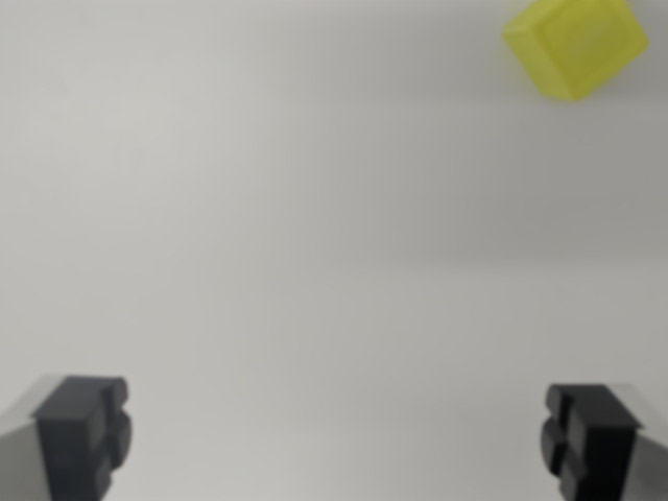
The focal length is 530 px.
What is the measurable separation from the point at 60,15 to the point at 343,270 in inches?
10.34

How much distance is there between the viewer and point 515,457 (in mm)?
482

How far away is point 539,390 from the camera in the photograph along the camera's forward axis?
1.500 ft

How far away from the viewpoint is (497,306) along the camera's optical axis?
429 millimetres

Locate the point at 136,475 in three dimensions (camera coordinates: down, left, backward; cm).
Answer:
(20.2, 18.7, -48.2)

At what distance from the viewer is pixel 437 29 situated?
35.7 cm

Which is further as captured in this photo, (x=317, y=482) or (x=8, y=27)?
(x=317, y=482)

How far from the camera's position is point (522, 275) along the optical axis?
1.377 feet

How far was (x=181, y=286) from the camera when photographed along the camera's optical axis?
1.376ft

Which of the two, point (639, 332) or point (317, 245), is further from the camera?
point (639, 332)

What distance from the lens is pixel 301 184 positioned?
39.2 centimetres

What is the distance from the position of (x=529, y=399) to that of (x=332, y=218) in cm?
23.6

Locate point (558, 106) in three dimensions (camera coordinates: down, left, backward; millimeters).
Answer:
(-103, -153, -376)

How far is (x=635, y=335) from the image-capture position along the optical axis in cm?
44.0

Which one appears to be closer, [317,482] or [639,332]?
[639,332]

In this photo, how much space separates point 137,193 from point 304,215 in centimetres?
12.4

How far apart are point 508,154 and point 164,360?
0.319 m
